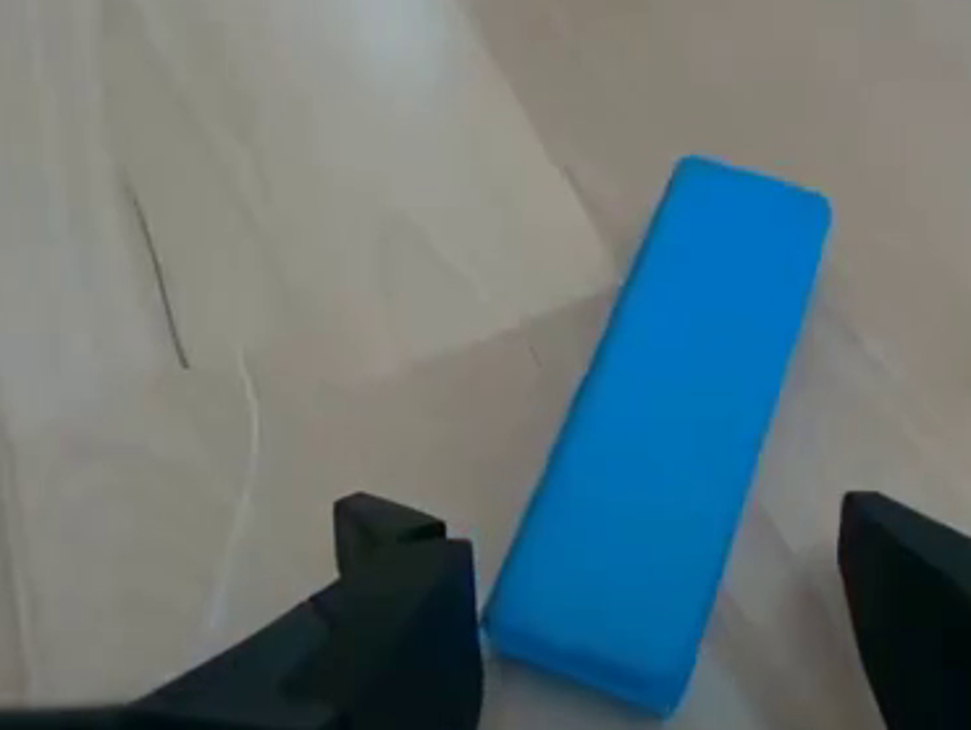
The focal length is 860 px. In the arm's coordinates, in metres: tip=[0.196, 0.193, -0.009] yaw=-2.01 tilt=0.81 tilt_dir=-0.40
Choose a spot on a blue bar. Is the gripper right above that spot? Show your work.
Blue bar: pixel (660, 426)
Going straight down, the gripper lands at: (687, 534)
Gap right in the image ~ -0.003 m
Gap up in the image ~ 0.012 m
Image right, in the arm's axes = (cos(yaw), sin(yaw)) = (cos(-2.01), sin(-2.01)) = (-0.425, -0.905)
Image up, in the arm's axes = (-sin(yaw), cos(yaw)) = (0.905, -0.425)
Move = gap right * image right + gap up * image up = -0.003 * (-0.425, -0.905) + 0.012 * (0.905, -0.425) = (0.012, -0.002) m
Goal = tip + move = (0.196, 0.193) + (0.012, -0.002) = (0.208, 0.191) m
Length of the move = sqrt(0.012**2 + (-0.002)**2) = 0.012 m
Lined up (within 0.02 m)? 0.012 < 0.02, so yes
